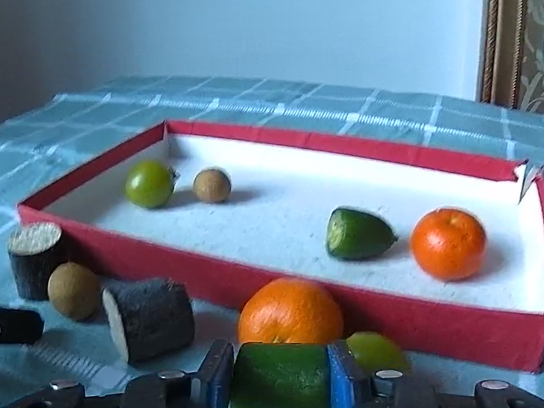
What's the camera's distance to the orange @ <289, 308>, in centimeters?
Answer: About 18.6 centimeters.
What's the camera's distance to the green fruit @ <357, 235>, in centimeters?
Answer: About 27.1 centimeters.
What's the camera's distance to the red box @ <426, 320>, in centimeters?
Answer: About 20.0 centimeters.
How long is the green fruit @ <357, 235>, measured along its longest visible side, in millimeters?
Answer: About 41 millimeters.
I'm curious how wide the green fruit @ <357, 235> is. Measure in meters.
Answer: About 0.028 meters.
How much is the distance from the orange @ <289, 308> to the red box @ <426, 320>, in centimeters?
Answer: About 6.1 centimeters.
